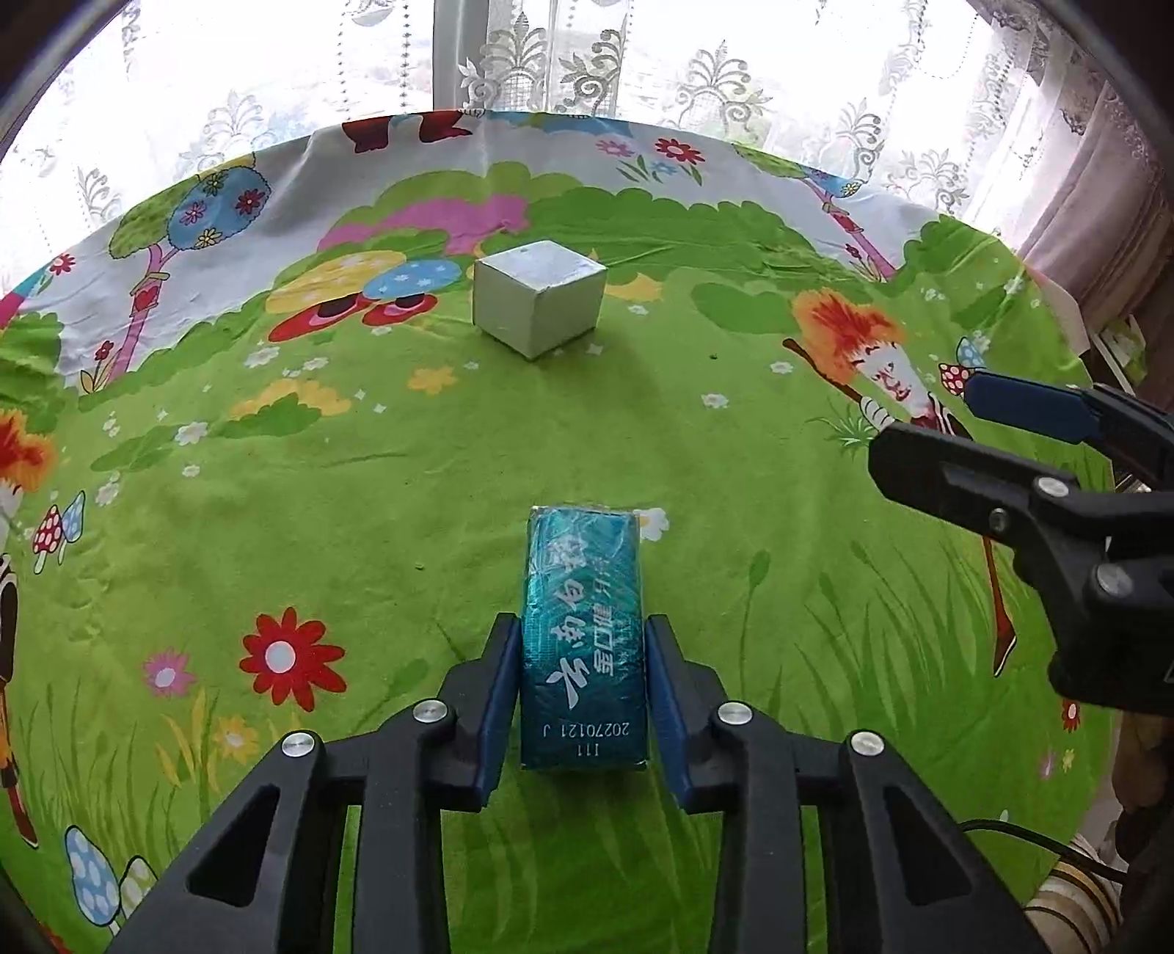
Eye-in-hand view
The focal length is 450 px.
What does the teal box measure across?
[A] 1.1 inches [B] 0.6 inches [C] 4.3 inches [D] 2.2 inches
A
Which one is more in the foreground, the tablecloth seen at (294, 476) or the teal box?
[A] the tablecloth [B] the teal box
B
